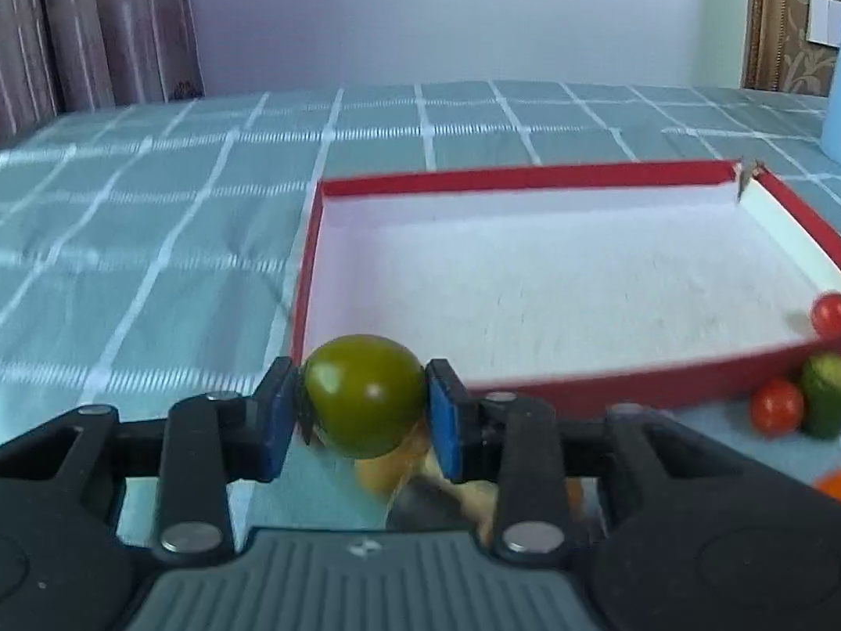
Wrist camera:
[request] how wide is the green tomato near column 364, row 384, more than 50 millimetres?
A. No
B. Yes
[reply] A
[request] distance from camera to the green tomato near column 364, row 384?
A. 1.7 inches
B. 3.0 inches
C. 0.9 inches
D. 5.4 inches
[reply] D
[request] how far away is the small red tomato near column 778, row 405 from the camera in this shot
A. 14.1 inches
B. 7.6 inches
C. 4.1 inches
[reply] B
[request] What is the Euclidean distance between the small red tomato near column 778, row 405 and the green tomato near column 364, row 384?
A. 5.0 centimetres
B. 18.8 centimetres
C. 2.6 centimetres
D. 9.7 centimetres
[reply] B
